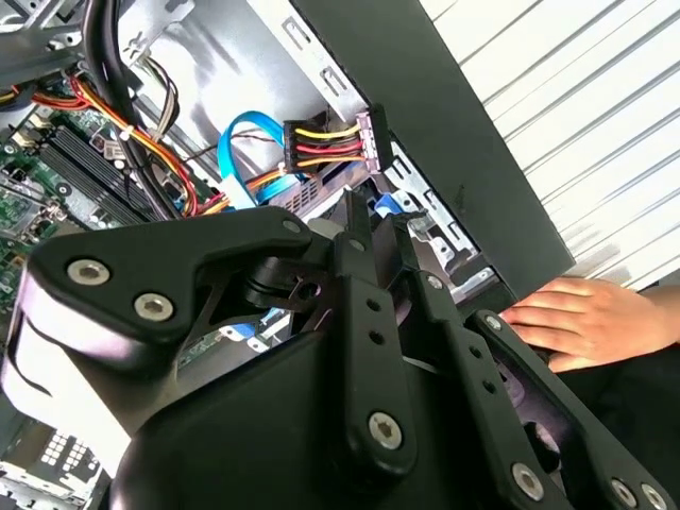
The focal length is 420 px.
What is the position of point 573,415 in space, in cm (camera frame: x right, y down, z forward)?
(5.3, 3.7, 9.5)

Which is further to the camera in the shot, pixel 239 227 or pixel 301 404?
pixel 239 227

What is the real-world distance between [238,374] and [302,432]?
0.01 meters

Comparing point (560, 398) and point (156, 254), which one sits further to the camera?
point (560, 398)

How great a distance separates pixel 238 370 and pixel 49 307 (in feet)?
0.10

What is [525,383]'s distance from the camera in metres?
0.11

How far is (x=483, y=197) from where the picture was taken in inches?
7.59

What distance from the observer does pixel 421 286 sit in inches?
4.75

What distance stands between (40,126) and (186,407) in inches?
12.35

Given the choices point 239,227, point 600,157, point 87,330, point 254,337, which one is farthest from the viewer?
point 600,157

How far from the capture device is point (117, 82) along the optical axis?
21.8 cm

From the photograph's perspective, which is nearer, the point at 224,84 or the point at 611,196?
the point at 224,84

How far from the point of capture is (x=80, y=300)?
0.209 ft

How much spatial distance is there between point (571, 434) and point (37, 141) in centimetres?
36.1

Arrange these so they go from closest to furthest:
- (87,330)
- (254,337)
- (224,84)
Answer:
(87,330)
(254,337)
(224,84)

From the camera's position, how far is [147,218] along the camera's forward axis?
348 millimetres

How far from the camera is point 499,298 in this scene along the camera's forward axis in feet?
0.74

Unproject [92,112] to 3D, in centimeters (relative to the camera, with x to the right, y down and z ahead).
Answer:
(-18.0, -10.3, 30.5)

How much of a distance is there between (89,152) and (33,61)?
0.09 metres

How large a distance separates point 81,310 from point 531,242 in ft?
0.65

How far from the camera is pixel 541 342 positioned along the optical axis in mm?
425

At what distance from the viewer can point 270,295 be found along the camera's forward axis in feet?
0.38

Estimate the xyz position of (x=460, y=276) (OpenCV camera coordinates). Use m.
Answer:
(0.065, 0.013, 0.223)
